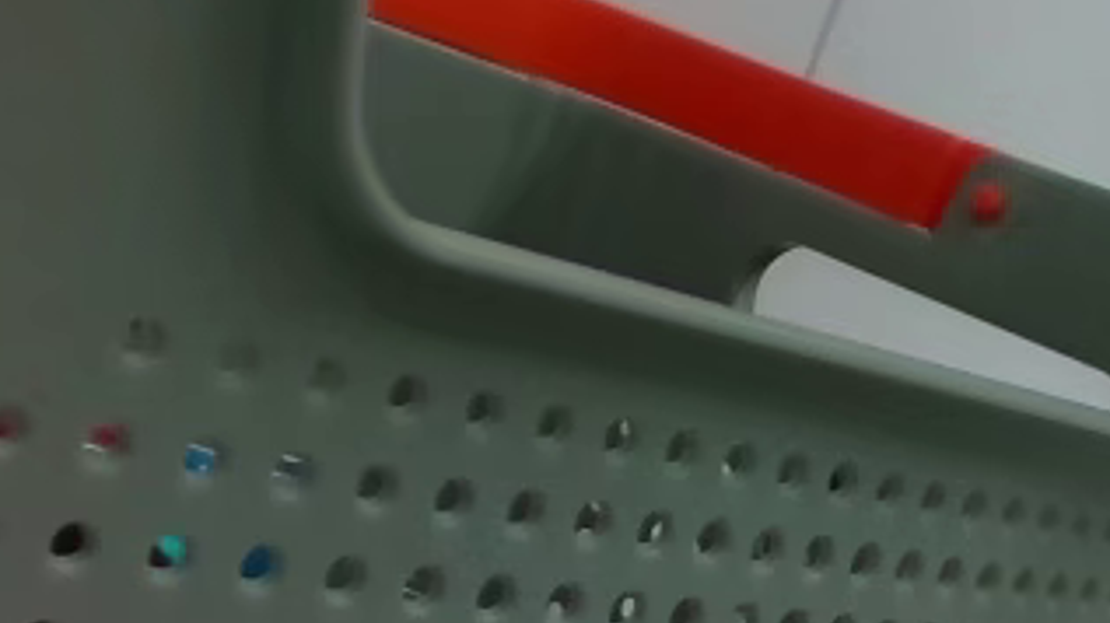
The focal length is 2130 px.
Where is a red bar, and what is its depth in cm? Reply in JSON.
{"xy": [681, 75], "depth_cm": 53.0}
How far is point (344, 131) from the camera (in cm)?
19.5
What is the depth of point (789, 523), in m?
0.265
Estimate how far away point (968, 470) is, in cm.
28.8
